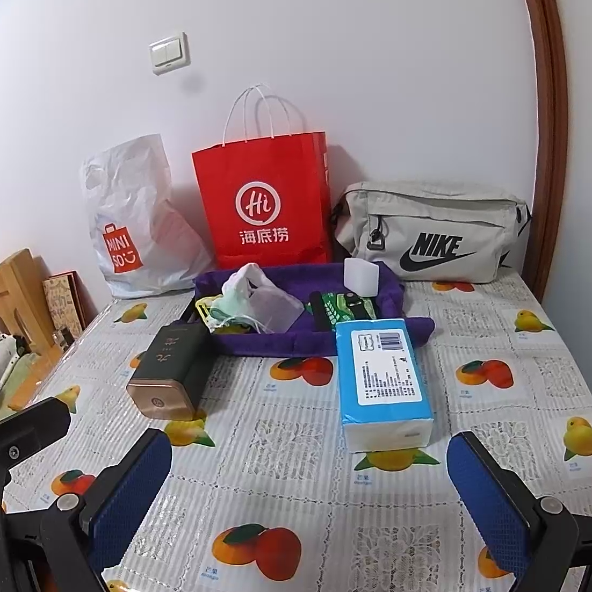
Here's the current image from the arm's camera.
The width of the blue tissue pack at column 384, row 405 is 88 mm.
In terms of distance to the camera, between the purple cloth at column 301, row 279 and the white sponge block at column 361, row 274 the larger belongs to the purple cloth.
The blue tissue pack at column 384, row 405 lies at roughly 306 mm from the camera.
